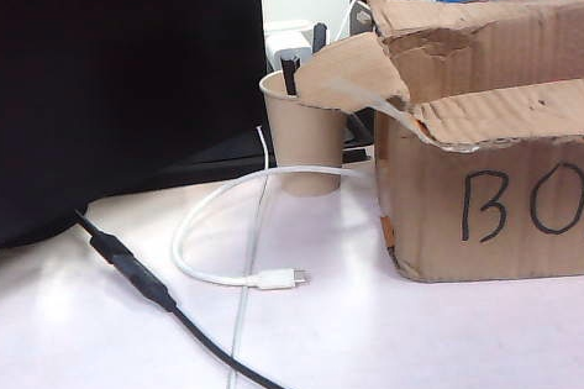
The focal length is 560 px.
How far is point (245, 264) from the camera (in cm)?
39.8
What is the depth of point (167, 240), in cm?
43.2
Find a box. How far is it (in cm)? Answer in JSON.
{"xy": [515, 138], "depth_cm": 25.1}
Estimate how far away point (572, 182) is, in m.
0.333
